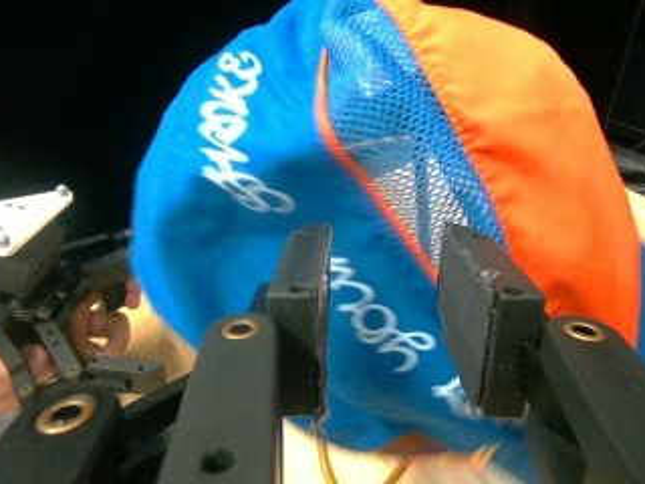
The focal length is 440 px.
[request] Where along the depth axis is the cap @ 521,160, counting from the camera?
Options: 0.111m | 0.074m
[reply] 0.111m
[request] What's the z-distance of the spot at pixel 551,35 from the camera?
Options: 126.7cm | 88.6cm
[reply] 126.7cm
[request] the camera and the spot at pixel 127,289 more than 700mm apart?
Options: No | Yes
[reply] No
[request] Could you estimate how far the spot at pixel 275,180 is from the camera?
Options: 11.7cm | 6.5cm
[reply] 11.7cm
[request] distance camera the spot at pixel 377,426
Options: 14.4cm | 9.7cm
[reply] 14.4cm
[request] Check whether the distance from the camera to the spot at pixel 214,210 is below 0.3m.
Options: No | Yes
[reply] Yes
